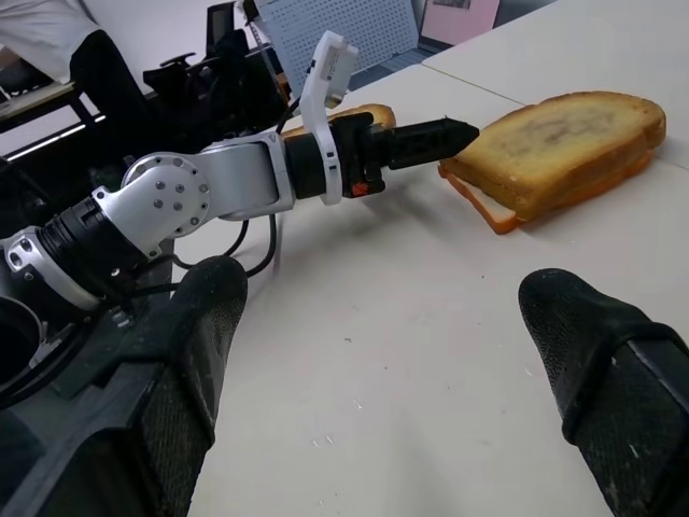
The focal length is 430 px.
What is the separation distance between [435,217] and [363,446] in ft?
0.598

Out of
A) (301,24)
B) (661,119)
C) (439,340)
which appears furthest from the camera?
(301,24)

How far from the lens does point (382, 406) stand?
219 mm

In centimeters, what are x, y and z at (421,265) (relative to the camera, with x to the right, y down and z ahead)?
(5.6, 0.3, 29.1)

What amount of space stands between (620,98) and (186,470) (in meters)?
0.372

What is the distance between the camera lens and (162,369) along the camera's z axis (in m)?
0.064

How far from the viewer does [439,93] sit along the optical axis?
0.505 meters

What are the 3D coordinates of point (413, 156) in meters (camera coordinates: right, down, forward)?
(0.053, -0.075, 0.305)

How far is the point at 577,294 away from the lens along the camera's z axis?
8.4 centimetres

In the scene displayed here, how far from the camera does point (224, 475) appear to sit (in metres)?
0.218

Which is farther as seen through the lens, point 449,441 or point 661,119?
point 661,119

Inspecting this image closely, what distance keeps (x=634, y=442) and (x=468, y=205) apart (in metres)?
0.273

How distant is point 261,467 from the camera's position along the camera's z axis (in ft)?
0.706

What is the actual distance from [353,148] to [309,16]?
1.049 meters

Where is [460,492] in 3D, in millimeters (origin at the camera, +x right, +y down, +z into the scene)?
(51, 97, 177)

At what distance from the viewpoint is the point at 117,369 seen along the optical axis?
0.064m

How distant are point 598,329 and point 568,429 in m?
0.023

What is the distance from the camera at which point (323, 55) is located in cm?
28.3

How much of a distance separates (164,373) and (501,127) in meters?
0.339

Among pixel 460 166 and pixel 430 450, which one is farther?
pixel 460 166

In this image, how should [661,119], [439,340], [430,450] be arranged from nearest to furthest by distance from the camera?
[430,450]
[439,340]
[661,119]

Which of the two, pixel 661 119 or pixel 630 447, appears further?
pixel 661 119

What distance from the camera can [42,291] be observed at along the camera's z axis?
25.5 centimetres
